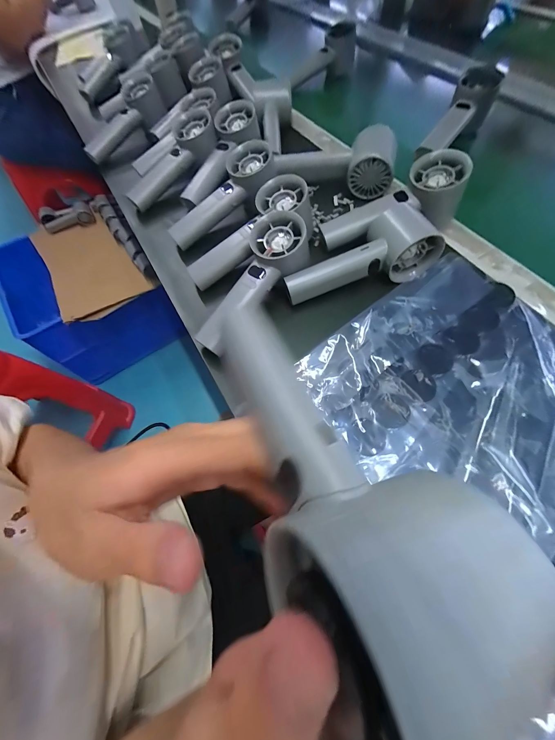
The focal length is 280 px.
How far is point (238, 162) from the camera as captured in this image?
0.346 metres

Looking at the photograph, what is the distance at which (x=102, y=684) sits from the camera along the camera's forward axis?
0.227 m

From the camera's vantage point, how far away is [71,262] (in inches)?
43.02

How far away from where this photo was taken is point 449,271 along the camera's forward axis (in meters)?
0.282

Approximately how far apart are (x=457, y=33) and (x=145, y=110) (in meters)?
0.771

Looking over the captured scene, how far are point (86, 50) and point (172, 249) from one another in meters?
0.892

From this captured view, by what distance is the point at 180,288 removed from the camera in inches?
13.20

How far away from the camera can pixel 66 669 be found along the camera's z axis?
7.31 inches

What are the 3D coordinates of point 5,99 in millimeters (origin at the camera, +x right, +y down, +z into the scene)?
(-789, -787, 812)

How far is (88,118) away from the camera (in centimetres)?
72.2

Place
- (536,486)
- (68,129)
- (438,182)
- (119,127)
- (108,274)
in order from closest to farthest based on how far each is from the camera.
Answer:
(536,486) → (438,182) → (119,127) → (68,129) → (108,274)

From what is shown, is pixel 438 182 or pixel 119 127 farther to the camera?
pixel 119 127

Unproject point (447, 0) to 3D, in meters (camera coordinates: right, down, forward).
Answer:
(0.391, -0.851, 0.643)

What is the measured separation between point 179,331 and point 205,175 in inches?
26.53

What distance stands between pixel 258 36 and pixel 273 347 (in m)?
1.051

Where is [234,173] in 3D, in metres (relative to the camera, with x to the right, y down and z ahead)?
(-0.053, -0.241, 0.343)

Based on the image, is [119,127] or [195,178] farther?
[119,127]

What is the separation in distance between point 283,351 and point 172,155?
0.334 meters

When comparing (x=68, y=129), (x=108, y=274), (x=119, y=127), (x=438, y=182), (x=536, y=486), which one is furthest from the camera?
(x=108, y=274)

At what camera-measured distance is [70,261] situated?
1091mm

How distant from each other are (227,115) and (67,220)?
0.915 meters

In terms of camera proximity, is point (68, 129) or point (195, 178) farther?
point (68, 129)

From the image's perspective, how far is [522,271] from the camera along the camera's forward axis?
299 mm
